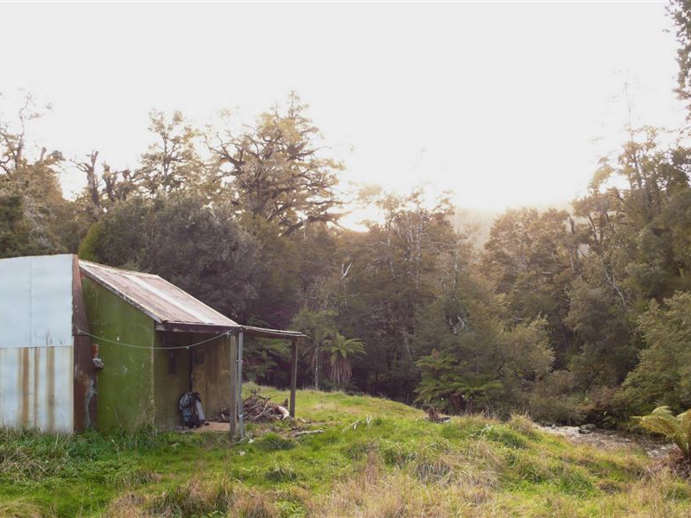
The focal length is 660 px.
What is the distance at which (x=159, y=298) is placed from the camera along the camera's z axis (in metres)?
16.4

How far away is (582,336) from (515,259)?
34.0 feet

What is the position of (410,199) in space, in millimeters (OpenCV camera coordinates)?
(3782, -3441, 38731)

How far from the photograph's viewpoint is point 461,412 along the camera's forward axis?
28.2 meters

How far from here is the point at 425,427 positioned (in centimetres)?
1568

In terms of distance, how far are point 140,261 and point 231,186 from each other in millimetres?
9491

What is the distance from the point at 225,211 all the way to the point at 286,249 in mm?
5027

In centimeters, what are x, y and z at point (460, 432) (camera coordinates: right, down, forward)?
(264, 398, 1533)

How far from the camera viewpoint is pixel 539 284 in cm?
3697

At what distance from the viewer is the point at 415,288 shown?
35.9 meters

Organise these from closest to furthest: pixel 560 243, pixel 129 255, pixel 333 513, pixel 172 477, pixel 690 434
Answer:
pixel 333 513
pixel 172 477
pixel 690 434
pixel 129 255
pixel 560 243

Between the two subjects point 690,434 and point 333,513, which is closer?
point 333,513

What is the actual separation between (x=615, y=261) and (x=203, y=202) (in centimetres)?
2036

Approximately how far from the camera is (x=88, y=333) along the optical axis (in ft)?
47.0

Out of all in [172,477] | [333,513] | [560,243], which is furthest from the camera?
[560,243]

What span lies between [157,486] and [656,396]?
725 inches

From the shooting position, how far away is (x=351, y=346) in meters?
33.8

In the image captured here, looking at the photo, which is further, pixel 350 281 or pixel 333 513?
pixel 350 281

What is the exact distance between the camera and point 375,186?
131 ft

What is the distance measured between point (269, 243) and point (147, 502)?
28239 millimetres

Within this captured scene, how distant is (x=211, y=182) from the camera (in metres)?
39.5

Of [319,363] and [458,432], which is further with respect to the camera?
[319,363]

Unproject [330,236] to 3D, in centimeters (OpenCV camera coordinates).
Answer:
(-95, -138, 4149)
